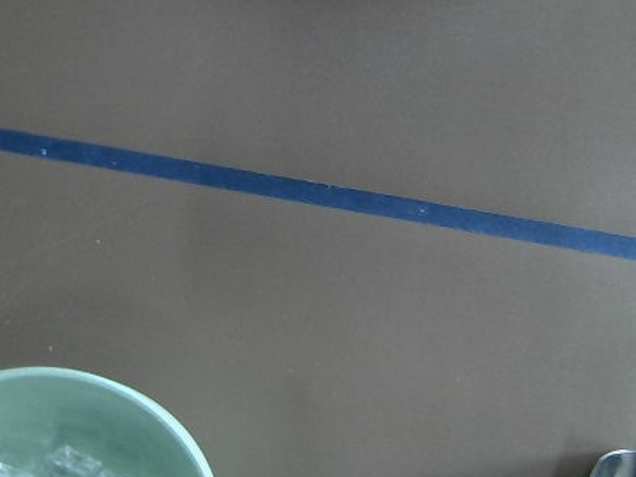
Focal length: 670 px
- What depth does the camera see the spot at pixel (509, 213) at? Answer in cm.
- 31.1 cm
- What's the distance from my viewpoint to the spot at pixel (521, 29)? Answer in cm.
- 31.7 cm
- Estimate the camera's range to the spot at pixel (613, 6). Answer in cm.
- 31.6 cm
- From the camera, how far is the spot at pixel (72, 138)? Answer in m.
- 0.319 m
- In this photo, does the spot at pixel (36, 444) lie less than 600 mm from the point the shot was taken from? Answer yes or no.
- yes
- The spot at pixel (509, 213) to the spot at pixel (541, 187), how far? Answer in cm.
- 2.0 cm
